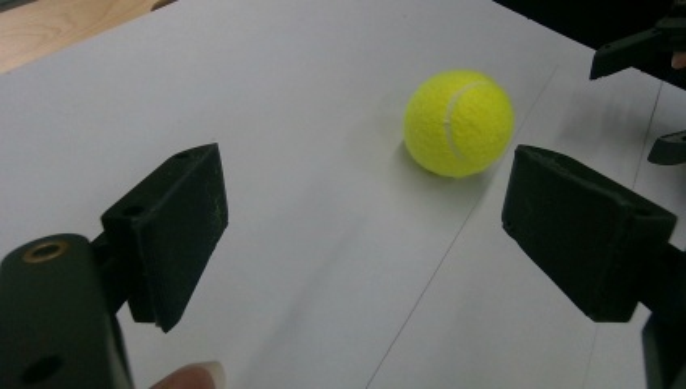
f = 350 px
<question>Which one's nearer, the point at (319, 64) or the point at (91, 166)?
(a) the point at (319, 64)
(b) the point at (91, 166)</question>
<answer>(b)</answer>
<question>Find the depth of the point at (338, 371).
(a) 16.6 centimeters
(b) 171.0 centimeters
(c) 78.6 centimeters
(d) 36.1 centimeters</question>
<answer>(a)</answer>
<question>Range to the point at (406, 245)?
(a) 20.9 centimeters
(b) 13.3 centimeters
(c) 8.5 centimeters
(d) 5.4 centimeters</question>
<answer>(a)</answer>
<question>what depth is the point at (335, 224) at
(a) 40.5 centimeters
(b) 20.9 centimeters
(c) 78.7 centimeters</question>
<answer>(b)</answer>
